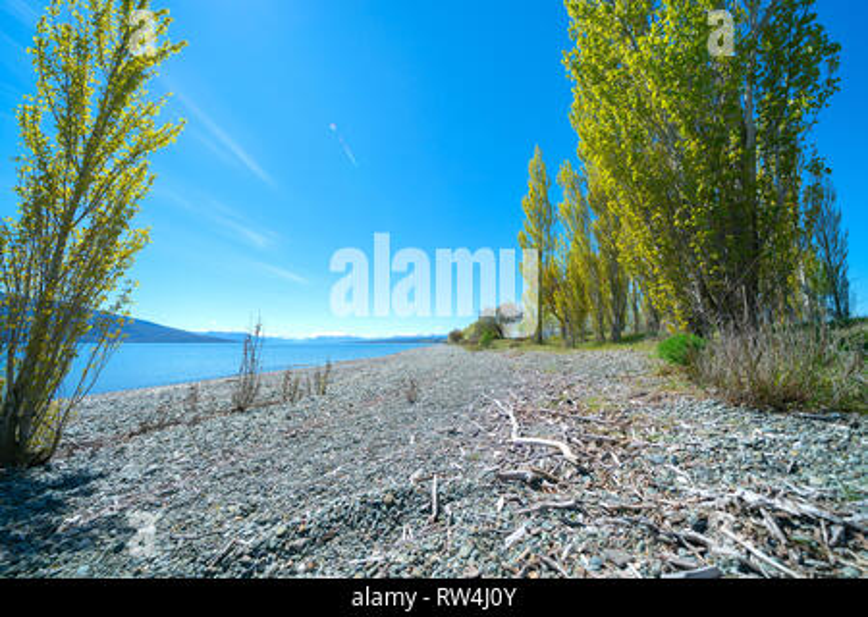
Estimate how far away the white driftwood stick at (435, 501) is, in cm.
213.3
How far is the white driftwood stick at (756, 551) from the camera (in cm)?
136.2
